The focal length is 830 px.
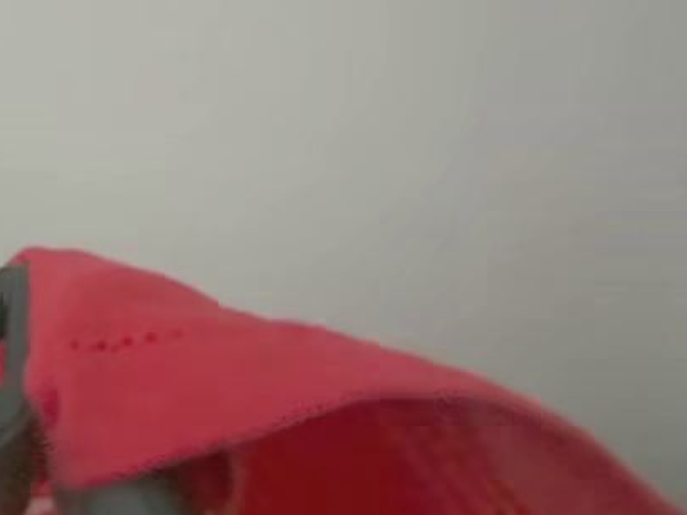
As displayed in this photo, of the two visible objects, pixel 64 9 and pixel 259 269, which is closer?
pixel 64 9

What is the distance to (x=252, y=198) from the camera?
0.36 meters

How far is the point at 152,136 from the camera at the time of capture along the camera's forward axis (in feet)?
1.11

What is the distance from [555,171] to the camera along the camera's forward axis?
1.120 feet

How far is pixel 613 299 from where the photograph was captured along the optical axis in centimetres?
37.6

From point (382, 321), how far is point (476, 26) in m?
0.14

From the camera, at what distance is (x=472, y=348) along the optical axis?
399 mm

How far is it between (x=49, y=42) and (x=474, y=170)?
0.562 feet

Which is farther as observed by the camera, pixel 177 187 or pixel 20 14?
pixel 177 187

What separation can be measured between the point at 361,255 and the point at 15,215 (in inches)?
6.17

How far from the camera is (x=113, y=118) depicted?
13.16 inches

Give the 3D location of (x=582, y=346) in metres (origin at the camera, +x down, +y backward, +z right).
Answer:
(0.035, -0.393, 0.091)

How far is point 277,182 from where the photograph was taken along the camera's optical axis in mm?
350

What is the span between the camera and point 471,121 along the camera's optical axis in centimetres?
33.0

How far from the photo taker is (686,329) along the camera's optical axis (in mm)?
383

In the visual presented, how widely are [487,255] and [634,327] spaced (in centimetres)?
6.4

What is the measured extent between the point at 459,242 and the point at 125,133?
141mm

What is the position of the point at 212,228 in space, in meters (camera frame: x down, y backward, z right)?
(-0.011, -0.367, -0.056)

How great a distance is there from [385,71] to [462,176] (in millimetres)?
53

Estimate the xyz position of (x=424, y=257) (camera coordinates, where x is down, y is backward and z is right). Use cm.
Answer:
(0.0, -37.0, 3.0)
